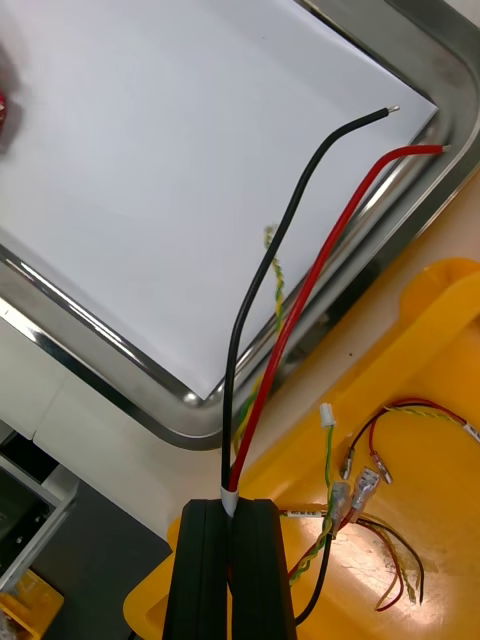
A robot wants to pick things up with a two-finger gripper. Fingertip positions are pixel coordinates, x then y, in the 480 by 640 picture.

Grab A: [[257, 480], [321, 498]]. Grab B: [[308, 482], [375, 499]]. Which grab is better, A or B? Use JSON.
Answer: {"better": "B", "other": "finger_hits_object"}

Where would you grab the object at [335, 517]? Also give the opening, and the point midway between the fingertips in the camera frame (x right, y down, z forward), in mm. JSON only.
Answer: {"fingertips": [[299, 493], [377, 522]], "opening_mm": 52, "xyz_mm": [69, 122, 253]}

